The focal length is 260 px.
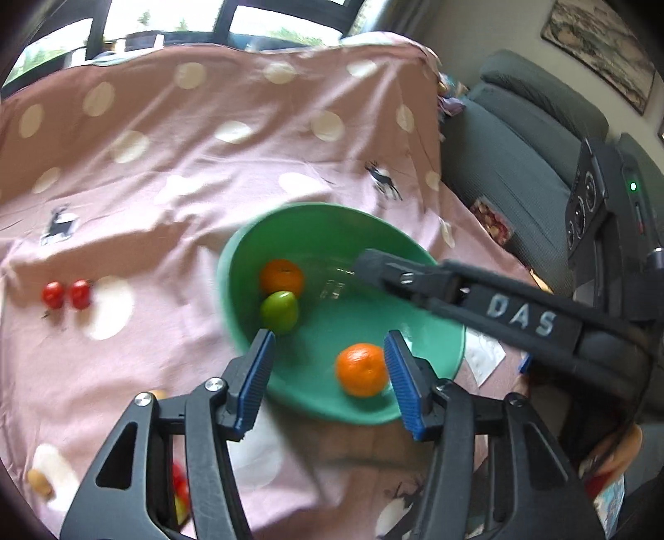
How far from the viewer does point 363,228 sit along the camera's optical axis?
26.4 cm

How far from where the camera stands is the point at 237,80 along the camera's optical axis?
1.280 ft

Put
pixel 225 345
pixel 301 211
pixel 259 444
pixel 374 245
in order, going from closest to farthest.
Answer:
pixel 259 444 < pixel 225 345 < pixel 301 211 < pixel 374 245

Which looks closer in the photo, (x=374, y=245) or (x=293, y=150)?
(x=374, y=245)

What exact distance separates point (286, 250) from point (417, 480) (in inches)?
9.70

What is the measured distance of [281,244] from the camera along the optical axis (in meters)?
0.238

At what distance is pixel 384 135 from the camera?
492 millimetres

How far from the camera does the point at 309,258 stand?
0.873 ft

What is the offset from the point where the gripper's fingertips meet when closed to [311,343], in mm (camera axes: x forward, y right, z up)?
(97, -20, -31)

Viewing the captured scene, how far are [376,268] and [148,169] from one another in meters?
0.379

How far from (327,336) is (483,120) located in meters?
0.807

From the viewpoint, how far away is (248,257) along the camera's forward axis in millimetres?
204

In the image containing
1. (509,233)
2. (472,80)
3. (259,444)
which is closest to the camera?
(259,444)

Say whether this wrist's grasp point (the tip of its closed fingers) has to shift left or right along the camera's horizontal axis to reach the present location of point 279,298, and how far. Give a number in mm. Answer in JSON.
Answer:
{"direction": "left", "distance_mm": 44}

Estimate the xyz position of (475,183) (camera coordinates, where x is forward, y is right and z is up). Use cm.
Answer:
(55.9, 36.9, 22.8)

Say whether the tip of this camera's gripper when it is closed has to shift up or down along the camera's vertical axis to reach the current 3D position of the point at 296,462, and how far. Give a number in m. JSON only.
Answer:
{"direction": "down", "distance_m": 0.088}

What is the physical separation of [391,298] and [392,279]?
0.165m

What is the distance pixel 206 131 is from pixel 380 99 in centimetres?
37.1

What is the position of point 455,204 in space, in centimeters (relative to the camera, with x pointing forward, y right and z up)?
(56.6, 30.5, 16.6)

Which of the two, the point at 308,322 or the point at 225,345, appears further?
the point at 308,322

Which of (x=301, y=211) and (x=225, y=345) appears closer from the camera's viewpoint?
(x=225, y=345)

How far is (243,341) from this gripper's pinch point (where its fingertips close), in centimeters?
5.0

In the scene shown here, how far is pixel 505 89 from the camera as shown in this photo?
582mm

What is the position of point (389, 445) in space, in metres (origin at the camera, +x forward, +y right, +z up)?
(0.179, 0.049, -0.150)

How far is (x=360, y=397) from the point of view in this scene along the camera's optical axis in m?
0.200

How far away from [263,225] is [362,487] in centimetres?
22.6

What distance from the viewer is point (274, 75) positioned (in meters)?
0.417
